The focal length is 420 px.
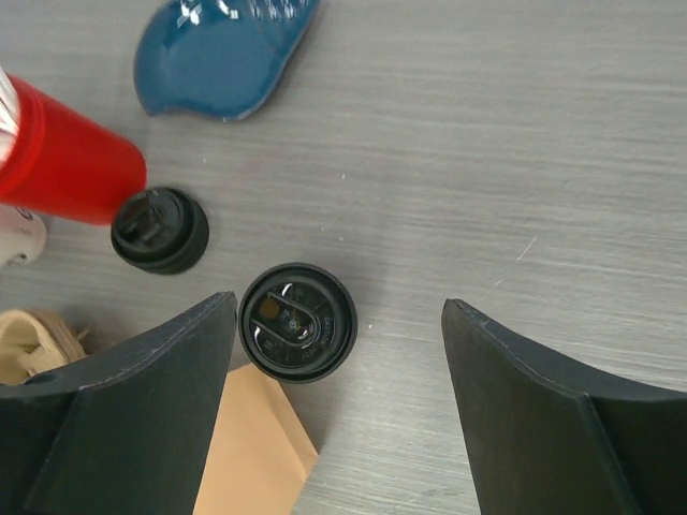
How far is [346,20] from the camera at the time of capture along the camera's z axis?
1.466 feet

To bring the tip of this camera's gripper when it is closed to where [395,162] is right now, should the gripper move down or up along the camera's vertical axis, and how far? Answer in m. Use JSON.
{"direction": "up", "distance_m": 0.113}

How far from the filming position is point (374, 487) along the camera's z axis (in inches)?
15.58

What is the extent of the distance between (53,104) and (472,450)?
406 millimetres

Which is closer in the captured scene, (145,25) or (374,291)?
(374,291)

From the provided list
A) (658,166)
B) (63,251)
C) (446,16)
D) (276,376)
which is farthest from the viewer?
(63,251)

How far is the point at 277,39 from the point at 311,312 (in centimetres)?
30.4

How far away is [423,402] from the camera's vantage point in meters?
0.397

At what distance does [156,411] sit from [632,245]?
0.427 meters

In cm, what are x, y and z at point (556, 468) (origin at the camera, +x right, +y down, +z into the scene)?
(3.6, 3.6, 7.1)

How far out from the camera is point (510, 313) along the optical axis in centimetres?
39.3

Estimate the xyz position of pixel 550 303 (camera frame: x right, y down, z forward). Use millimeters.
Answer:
(191, 43, 389)

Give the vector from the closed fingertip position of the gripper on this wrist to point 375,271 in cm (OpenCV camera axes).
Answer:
(3.2, -0.3, 26.6)

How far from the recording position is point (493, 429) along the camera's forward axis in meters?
0.100

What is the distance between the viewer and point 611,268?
0.384 meters

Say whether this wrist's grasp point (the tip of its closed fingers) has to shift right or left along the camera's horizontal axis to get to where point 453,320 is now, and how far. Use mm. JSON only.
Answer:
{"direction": "right", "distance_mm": 38}

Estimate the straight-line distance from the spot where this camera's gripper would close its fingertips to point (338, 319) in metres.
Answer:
0.145

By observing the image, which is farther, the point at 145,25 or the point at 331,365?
the point at 145,25

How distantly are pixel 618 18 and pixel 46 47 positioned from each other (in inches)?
24.90

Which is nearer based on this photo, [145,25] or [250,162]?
[250,162]

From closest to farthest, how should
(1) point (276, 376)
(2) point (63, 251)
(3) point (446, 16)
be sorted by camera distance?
(1) point (276, 376)
(3) point (446, 16)
(2) point (63, 251)

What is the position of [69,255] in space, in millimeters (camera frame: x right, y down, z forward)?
(-310, -1, 468)

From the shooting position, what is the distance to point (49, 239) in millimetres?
473

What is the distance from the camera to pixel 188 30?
0.446m

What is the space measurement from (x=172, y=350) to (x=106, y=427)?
2.6cm

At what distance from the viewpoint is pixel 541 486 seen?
7.8 cm
